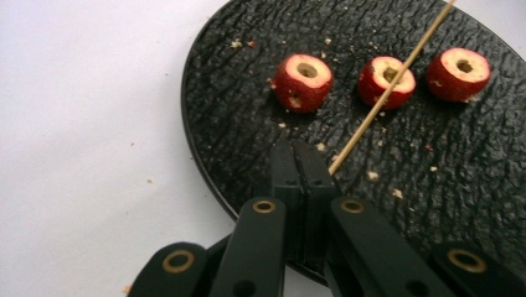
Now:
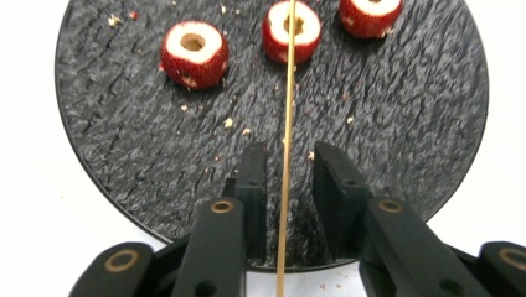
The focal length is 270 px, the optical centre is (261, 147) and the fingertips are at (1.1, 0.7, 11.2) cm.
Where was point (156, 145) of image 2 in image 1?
[254, 150]
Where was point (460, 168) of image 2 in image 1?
out of view
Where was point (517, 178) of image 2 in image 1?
out of view
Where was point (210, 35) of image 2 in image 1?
[321, 68]
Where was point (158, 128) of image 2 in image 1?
[257, 136]
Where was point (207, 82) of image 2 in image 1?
[309, 107]
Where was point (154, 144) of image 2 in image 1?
[253, 149]
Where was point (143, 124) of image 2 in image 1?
[245, 130]
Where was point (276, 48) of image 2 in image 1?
[373, 92]
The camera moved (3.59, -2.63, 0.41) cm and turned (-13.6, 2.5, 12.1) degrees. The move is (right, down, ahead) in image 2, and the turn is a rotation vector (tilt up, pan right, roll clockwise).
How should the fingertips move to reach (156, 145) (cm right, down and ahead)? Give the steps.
Same point in image 1: (254, 150)
Lens distortion: small
Corrected for the turn = (254, 150) rotated by (13.6, -2.5, -12.1) degrees = (236, 88)
Shift in x = 236 − 156 = 80 px
Pixels from centre = 236 − 261 = -25 px
Depth = (focal length × move right − pixels from centre × move ahead) / shift = (270 × 3.59 − (-25) × 0.41) / 80 = (969.3 − (-10.25)) / 80 = 979.55 / 80 = 12.2 cm
Right of the camera = (x − centre x) × depth / focal length = (156 − 261) × 12.2 / 270 = -4.7 cm
Down from the camera = (y − centre y) × depth / focal length = (145 − 147) × 12.2 / 270 = -0.1 cm
From the fingertips = (right, down, depth) − fingertips = (-4.7, -0.1, 12.2) − (1.1, 0.7, 11.2) = (-5.8, -0.8, 1.0) cm
Would closing now pinch that exact spot? no
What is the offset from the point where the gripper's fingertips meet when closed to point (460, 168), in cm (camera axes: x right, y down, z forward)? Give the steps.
Same point in image 1: out of view, so can't triangulate
Depth ≈ 12.0 cm
Right of the camera ≈ 9.0 cm
Down from the camera ≈ 0.9 cm
From the fingertips = (right, down, depth) − fingertips = (9.0, 0.9, 12.0) − (1.1, 0.7, 11.2) = (7.9, 0.2, 0.8) cm
Would closing now pinch that exact spot? no
